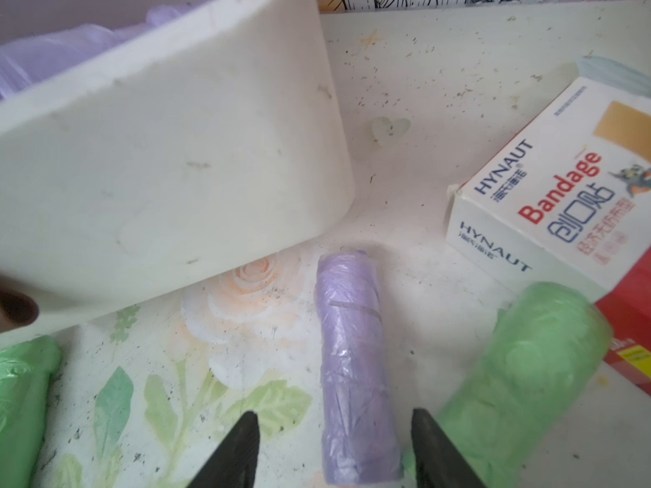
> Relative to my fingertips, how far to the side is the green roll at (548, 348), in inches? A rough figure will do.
right: 3
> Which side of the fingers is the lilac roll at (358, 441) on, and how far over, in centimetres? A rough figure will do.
right: 1
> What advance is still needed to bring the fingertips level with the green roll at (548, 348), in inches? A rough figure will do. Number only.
1
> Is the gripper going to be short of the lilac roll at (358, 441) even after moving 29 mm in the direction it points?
no
